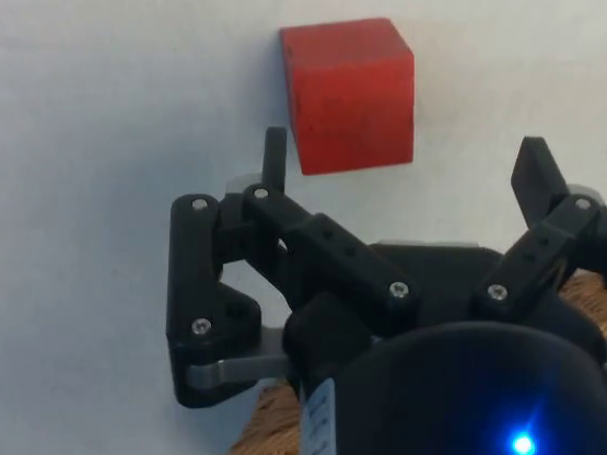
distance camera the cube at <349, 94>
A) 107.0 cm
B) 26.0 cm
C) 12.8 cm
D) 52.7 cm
B)
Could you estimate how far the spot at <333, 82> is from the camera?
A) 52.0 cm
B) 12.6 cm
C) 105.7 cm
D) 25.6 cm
D)
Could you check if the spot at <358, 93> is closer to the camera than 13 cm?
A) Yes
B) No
B)
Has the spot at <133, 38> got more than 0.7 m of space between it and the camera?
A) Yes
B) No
B)
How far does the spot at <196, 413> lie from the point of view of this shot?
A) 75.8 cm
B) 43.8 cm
B)
